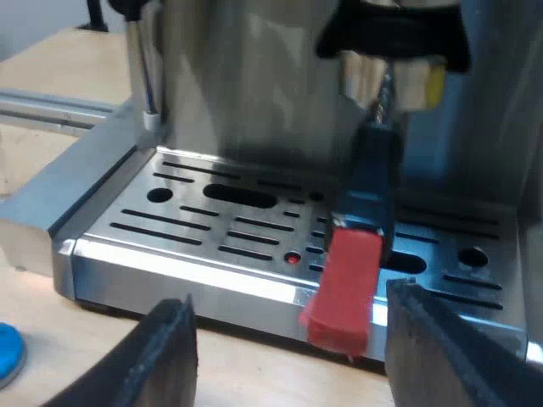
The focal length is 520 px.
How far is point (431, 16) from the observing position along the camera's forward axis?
0.26 meters

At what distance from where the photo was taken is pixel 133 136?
0.46m

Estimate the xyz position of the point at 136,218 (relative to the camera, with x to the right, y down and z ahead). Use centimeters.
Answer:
(-9.9, 0.4, 36.0)

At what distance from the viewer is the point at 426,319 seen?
98 mm

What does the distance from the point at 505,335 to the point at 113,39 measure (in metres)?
0.68

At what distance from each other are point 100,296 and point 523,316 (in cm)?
26.4

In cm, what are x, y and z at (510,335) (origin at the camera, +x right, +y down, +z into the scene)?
(12.8, 6.8, 29.0)

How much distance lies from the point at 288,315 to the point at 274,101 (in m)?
0.16

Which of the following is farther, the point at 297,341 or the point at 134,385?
the point at 297,341

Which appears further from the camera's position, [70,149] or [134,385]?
[70,149]

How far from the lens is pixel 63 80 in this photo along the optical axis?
657 mm

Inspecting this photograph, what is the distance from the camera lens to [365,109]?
0.28 metres

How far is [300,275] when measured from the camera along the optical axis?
0.32 meters

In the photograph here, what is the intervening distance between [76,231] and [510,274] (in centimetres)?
28.2

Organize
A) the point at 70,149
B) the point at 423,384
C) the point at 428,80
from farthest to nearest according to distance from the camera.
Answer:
the point at 70,149
the point at 428,80
the point at 423,384

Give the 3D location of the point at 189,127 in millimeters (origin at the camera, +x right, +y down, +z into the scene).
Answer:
(-71, -67, 411)

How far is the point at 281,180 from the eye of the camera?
400 mm

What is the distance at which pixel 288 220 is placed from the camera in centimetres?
36.3

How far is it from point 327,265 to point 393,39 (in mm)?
131

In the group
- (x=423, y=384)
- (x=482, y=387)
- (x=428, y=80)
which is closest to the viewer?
(x=482, y=387)

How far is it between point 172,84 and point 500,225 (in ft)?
0.85

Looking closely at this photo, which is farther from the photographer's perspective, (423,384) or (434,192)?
(434,192)

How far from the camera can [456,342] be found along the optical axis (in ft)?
0.28
